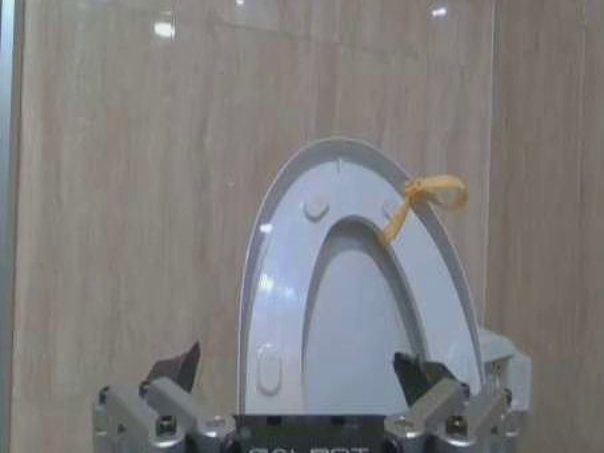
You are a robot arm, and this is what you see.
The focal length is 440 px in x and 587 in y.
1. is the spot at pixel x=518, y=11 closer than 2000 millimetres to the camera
Yep.
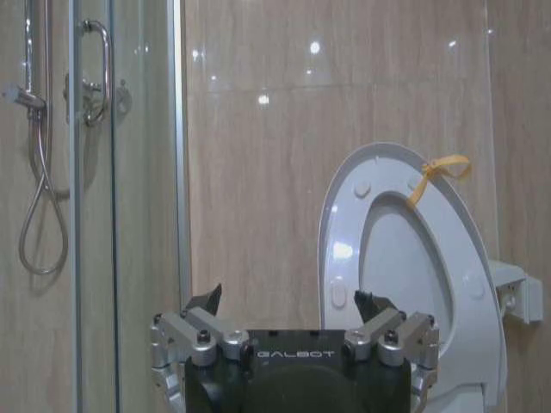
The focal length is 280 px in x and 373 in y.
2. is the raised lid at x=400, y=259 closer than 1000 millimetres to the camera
Yep.
